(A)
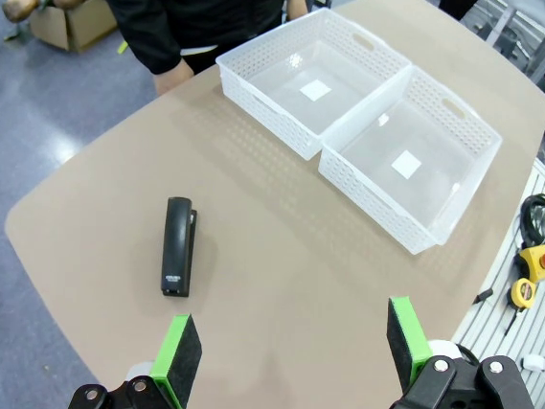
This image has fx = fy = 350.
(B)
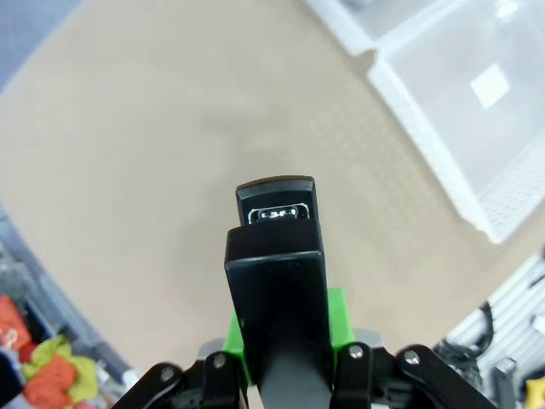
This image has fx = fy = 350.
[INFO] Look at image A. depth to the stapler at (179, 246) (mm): 394
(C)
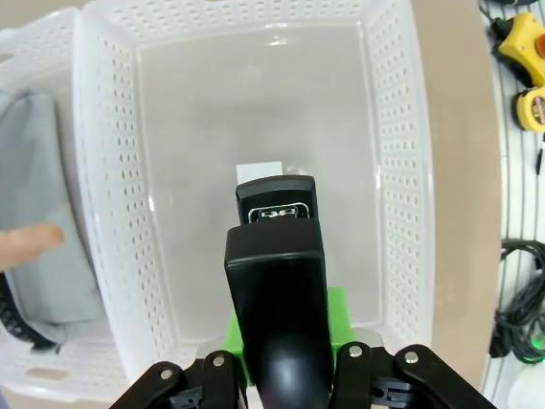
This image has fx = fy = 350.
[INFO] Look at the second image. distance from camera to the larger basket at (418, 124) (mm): 292
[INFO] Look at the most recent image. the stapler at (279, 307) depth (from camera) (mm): 92
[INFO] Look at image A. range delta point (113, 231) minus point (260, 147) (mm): -91
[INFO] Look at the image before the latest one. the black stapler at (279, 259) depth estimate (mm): 92
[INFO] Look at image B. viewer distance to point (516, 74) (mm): 332
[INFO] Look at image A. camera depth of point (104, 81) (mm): 1772
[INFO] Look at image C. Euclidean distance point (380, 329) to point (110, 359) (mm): 242
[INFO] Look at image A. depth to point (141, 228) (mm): 449
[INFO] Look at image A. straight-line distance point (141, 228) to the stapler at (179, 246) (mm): 90
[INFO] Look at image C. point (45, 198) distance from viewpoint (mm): 244
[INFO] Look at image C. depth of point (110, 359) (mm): 267
